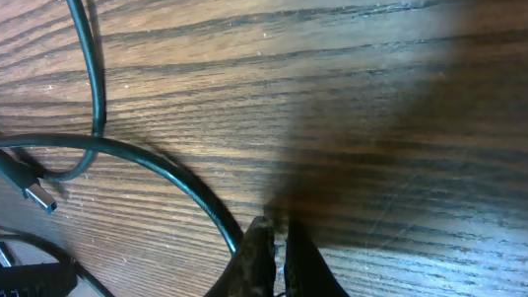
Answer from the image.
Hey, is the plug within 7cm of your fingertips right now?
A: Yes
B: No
B
